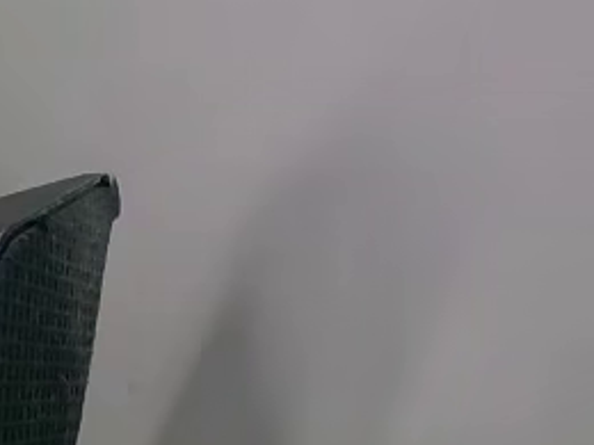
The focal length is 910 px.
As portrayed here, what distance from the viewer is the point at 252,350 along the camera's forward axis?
140mm

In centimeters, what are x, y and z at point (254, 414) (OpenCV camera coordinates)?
(-0.6, 2.8, 13.3)

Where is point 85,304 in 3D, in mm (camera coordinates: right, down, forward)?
(-21, 8, 91)

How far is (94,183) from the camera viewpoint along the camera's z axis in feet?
0.319

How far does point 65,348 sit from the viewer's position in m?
0.085

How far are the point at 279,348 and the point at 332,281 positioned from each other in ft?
0.053

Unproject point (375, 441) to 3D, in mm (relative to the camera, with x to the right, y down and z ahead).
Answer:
(12, 32, 134)

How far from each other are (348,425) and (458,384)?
0.065 feet

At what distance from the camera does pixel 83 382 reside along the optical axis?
0.091m

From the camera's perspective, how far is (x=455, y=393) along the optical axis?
0.142 metres

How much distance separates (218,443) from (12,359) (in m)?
0.060

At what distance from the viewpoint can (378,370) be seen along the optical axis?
0.142 m

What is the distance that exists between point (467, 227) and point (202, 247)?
49 millimetres

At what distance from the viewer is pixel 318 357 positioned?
142 millimetres

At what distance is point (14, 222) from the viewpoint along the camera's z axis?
7.7cm

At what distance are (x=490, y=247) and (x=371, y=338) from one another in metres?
0.031

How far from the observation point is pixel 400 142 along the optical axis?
6.93 inches
